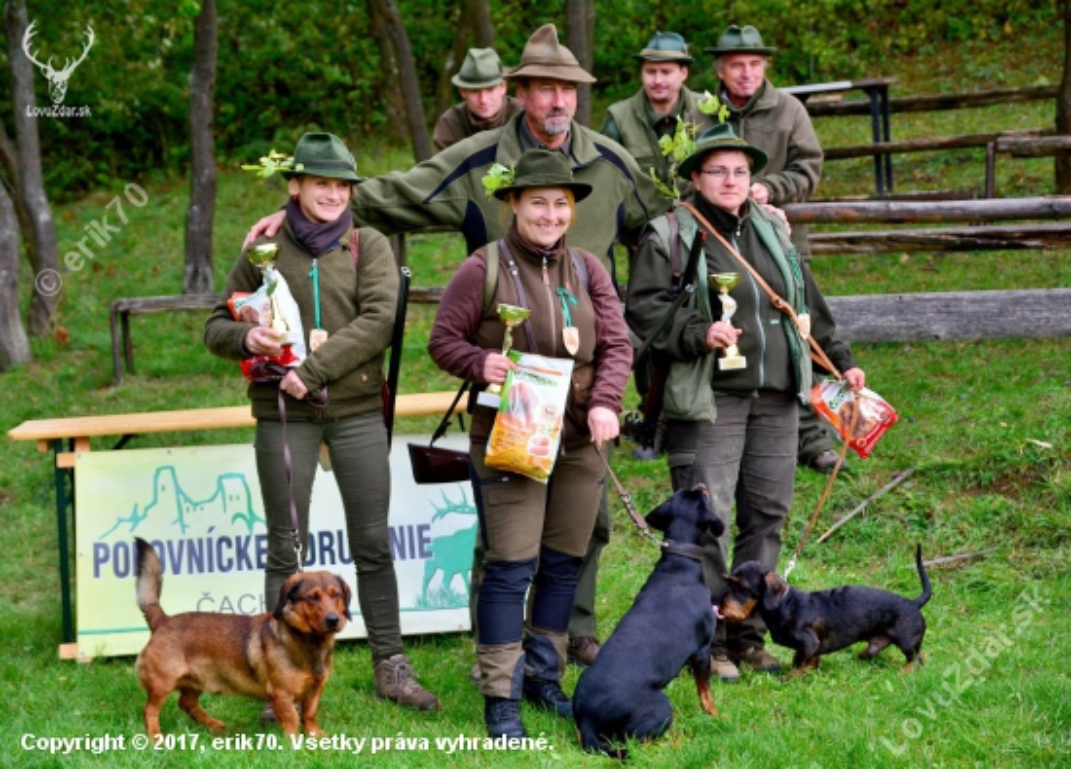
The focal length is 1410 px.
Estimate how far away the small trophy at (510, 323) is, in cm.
480.5
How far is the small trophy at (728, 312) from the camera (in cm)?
520.7
